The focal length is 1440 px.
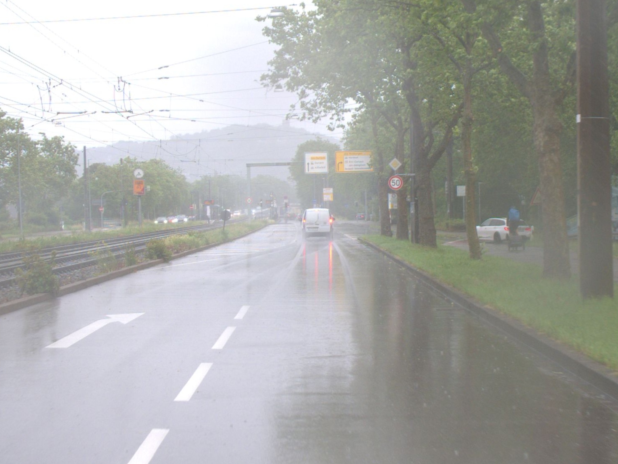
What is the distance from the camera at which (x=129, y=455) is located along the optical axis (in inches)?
343

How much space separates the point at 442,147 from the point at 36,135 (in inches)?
1312

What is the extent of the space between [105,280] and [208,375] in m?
16.7

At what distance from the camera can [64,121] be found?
19.0 metres

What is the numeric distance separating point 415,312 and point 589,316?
142 ft

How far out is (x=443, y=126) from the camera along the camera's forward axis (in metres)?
62.0

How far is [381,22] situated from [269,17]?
1933 cm

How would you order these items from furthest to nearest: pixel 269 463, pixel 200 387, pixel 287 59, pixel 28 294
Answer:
pixel 287 59 > pixel 28 294 > pixel 200 387 > pixel 269 463

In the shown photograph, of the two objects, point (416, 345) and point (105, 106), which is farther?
point (416, 345)

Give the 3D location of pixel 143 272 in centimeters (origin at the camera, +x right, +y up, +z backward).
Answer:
(-400, -96, -3471)

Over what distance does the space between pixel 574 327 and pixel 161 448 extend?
764 centimetres

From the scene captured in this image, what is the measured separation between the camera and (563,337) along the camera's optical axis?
15.7m

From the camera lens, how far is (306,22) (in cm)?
6336

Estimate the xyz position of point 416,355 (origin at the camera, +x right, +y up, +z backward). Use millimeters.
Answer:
(4471, -5108, -60120)

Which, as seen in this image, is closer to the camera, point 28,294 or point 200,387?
point 200,387

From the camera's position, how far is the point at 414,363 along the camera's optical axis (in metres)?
60.1

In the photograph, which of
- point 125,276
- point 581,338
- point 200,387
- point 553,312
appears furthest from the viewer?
point 125,276

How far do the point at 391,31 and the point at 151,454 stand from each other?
37.0m

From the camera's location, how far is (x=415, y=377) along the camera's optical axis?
59945 millimetres

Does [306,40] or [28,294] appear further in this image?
[306,40]

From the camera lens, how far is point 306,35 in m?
62.9

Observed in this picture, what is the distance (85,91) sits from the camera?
1902 cm

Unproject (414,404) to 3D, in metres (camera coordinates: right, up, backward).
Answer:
(4.39, -7.11, -59.81)
